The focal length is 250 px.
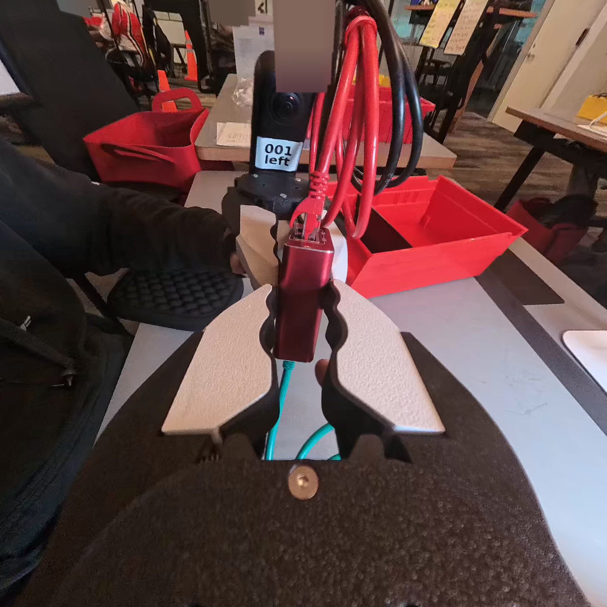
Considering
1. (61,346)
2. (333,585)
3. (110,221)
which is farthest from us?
(110,221)

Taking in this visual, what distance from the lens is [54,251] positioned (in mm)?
312

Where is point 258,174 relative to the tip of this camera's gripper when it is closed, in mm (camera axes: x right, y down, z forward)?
(-41, -110, 90)

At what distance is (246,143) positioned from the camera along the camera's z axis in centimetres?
69.4

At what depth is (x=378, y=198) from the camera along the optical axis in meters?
0.51

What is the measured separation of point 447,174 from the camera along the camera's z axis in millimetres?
2800

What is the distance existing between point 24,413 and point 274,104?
0.33m

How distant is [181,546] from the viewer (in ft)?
0.14

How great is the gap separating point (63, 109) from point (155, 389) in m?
1.03

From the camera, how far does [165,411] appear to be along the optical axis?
6.7 centimetres

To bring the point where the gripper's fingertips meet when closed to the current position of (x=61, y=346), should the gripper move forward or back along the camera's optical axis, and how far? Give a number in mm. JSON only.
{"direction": "forward", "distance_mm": 123}

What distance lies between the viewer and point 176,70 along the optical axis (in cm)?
466.8

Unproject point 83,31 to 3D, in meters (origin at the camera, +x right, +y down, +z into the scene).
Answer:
(-0.686, -0.848, 0.794)

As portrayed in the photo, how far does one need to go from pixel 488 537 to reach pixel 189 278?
1.353 feet

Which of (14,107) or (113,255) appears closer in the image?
(113,255)

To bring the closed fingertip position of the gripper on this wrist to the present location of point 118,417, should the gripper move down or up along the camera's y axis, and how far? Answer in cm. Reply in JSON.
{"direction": "down", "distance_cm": 3.7}

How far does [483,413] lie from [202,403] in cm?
7.4

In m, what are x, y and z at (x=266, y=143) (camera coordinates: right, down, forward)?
(-0.032, -0.134, 0.214)

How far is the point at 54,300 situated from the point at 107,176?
0.65 meters

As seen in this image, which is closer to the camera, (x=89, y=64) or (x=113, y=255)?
(x=113, y=255)

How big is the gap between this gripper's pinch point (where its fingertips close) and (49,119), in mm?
955

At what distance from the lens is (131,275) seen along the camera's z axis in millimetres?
389

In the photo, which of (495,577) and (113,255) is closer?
(495,577)

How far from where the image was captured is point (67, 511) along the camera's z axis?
0.160ft

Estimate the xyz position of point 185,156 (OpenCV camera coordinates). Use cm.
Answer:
(-30.2, -37.8, 65.4)

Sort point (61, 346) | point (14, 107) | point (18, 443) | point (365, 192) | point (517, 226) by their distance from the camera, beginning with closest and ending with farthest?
point (365, 192)
point (18, 443)
point (61, 346)
point (517, 226)
point (14, 107)

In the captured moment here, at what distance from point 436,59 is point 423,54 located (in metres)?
0.19
